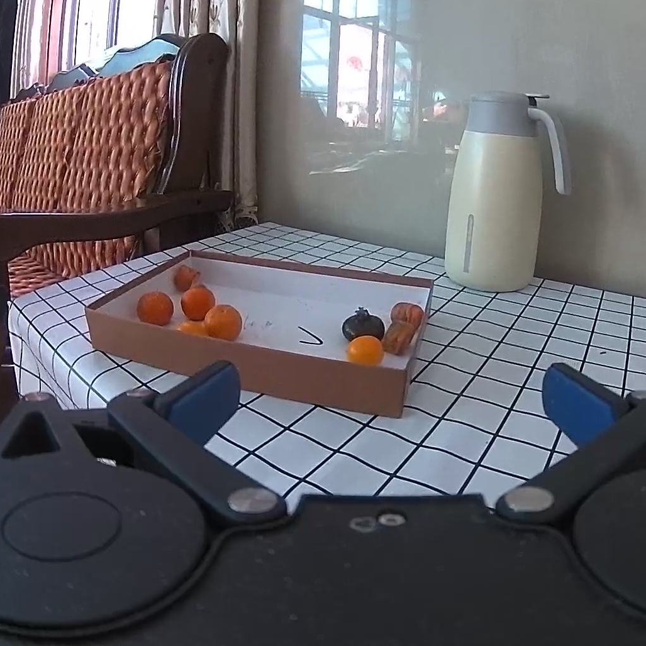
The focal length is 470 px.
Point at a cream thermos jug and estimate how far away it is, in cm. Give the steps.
Location: (492, 227)
Edges: (496, 291), (522, 93)
Size in pixels = sqrt((522 - 496)^2 + (291 - 93)^2) = 200 px
True size: about 27.2 cm
Distance from the camera = focal length * true size / size in pixels = 470 * 27.2 / 200 = 63.9 cm
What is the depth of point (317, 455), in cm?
31.5
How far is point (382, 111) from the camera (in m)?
0.82
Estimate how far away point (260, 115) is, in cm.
97.0
